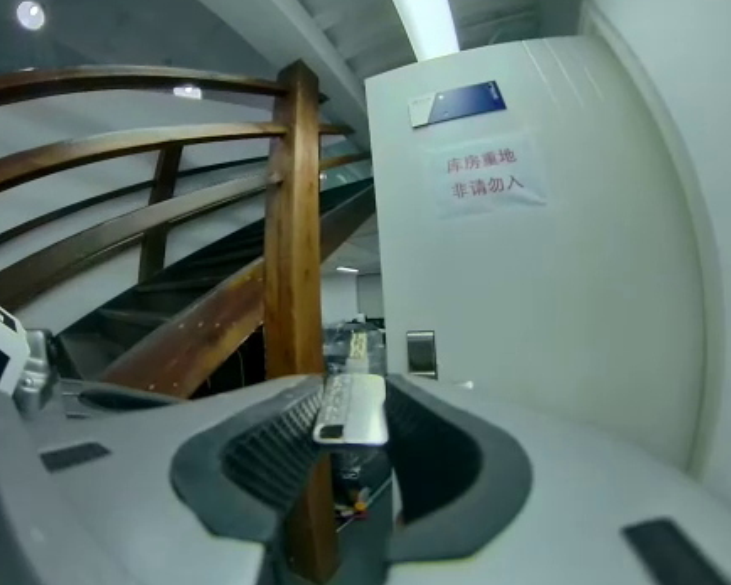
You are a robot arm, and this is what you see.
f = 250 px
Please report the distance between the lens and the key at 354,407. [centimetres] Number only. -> 10.7
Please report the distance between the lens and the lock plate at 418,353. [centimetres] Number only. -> 63.3
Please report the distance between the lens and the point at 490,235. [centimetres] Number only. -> 57.3
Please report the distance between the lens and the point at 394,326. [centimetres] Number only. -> 66.1
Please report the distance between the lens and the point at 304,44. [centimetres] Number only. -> 76.1
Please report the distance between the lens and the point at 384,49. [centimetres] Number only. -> 99.8
